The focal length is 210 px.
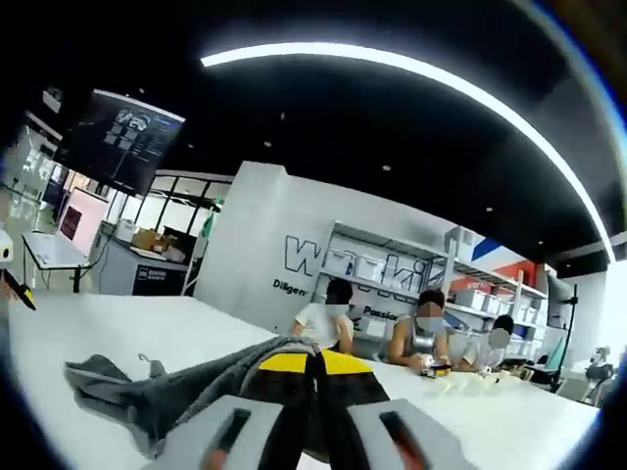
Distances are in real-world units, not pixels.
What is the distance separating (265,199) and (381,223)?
180.2 centimetres

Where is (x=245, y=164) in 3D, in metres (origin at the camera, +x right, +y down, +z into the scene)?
(-1.191, -1.502, 3.212)

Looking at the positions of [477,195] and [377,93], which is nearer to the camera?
[377,93]

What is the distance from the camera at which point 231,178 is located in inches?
143.48

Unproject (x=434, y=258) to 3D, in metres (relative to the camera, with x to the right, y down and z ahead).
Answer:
(1.725, 0.119, 2.613)

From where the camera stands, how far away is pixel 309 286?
2762 millimetres

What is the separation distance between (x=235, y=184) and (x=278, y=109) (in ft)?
4.75

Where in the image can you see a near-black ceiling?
(411, 73)

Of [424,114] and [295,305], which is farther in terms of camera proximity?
[295,305]

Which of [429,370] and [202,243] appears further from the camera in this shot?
[202,243]

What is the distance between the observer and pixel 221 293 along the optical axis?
274.8cm

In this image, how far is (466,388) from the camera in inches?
25.72

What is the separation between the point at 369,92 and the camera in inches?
66.83

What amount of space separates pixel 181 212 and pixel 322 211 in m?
2.98

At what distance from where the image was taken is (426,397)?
2.005ft

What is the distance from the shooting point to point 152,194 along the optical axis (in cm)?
385.8

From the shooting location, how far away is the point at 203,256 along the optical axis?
275.3cm

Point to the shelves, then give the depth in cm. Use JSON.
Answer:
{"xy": [392, 259], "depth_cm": 283.3}

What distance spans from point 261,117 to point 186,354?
294.8 centimetres
